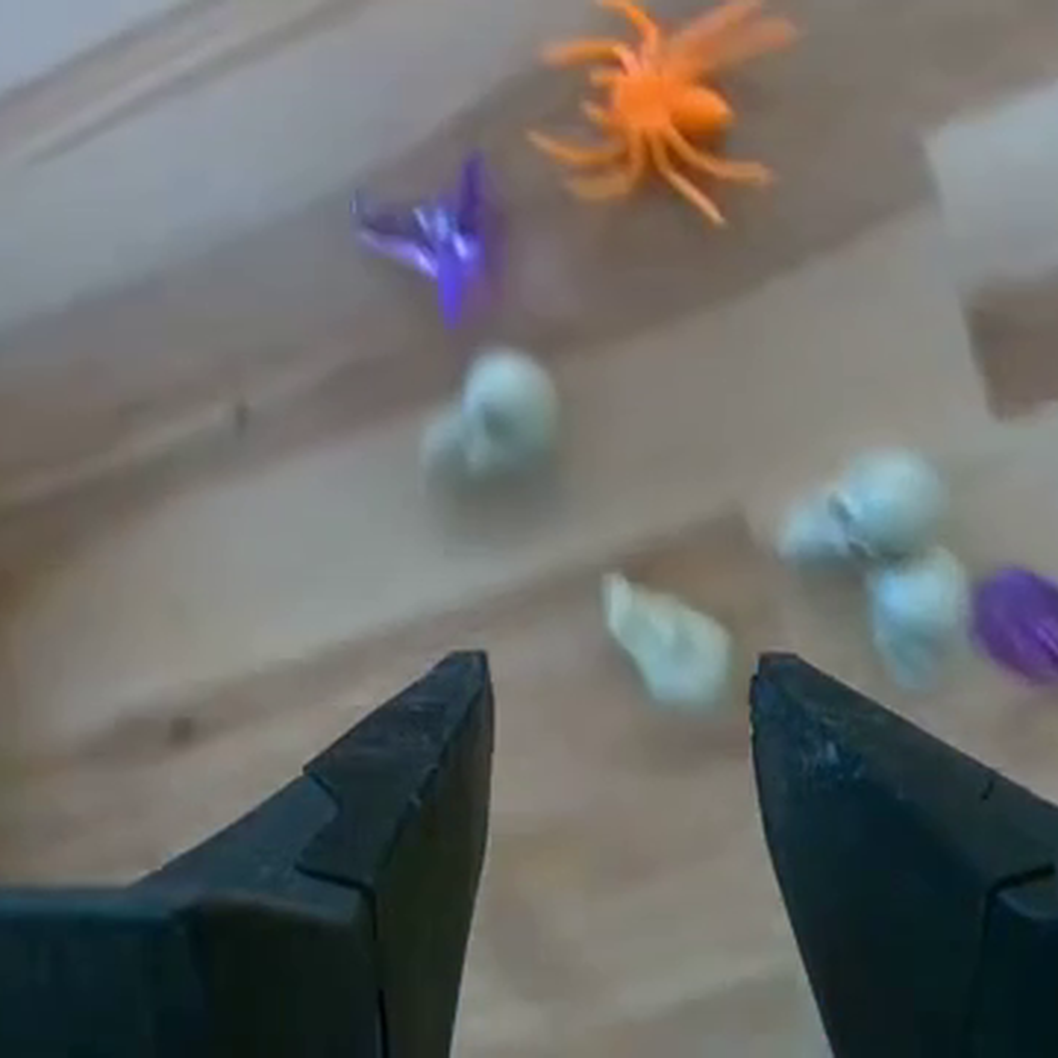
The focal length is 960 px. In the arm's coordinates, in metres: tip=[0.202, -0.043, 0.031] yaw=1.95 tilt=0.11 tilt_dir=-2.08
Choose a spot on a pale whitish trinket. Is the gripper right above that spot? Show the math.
Pale whitish trinket: at (677, 645)
Spot straight below the gripper: (628, 580)
Gap right in the image ≈ 0.007 m
Gap up in the image ≈ -0.012 m
Image right, in the arm's axes = (cos(yaw), sin(yaw)) = (cos(1.95), sin(1.95)) = (-0.370, 0.929)
Image up, in the arm's axes = (-sin(yaw), cos(yaw)) = (-0.929, -0.370)
Move = gap right × image right + gap up × image up = 0.007 × (-0.370, 0.929) + (-0.012) × (-0.929, -0.370) = (0.009, 0.011) m
Target = tip + move = (0.202, -0.043) + (0.009, 0.011) = (0.211, -0.032) m
Length of the move = √(0.009² + 0.011²) = 0.014 m
Lined up (within 0.02 m)? 0.014 < 0.02, so yes
